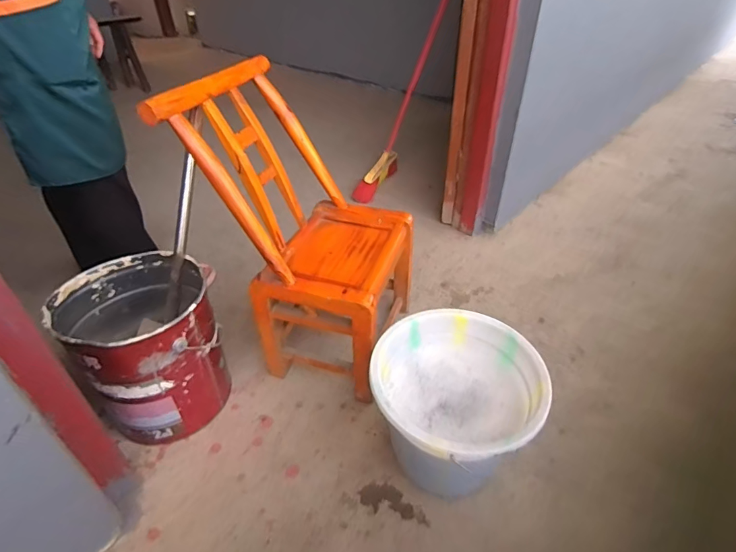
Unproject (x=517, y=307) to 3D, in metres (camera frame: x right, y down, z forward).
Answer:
(0.465, 0.098, 1.316)

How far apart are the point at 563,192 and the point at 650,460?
1363 millimetres

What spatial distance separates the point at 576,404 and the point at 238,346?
0.910 metres

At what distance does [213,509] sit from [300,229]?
0.640 m

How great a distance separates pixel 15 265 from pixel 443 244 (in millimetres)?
1552

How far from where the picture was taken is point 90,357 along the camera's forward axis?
0.766 m

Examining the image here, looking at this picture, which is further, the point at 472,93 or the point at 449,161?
the point at 449,161

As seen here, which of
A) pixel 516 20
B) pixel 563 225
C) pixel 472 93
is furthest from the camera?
pixel 563 225

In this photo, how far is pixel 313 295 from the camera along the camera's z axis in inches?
33.40

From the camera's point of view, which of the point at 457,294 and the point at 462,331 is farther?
the point at 457,294

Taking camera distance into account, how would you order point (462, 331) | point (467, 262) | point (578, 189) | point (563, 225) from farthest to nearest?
point (578, 189)
point (563, 225)
point (467, 262)
point (462, 331)

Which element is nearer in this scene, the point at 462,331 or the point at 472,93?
the point at 462,331

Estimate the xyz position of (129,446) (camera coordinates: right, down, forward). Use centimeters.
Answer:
(-56.0, 40.1, 98.9)

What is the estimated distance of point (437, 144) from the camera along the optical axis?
209.0cm

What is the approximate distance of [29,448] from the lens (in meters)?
0.589

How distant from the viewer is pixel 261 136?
3.083 ft

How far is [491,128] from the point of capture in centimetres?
135.8

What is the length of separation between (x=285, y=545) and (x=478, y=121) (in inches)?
49.85

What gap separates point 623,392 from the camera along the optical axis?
1.024 meters

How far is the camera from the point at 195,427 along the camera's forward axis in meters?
0.952

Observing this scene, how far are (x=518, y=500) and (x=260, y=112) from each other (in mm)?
1629

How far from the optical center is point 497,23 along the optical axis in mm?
1196

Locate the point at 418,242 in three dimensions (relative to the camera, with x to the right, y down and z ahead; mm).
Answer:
(193, -129, 1601)
